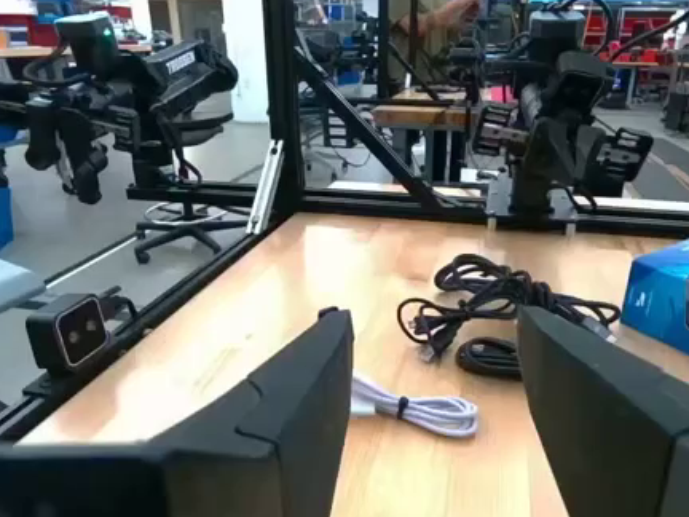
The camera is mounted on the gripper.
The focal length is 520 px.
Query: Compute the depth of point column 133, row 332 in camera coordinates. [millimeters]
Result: I'd say 472 millimeters.
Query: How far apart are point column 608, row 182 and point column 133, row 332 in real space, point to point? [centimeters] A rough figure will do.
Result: 50 centimeters
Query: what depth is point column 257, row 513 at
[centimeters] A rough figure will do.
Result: It's 5 centimeters away.
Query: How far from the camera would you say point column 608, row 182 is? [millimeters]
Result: About 534 millimeters from the camera.
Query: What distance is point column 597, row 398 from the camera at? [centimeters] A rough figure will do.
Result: The depth is 7 centimeters.
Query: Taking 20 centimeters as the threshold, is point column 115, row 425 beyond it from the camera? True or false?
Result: true
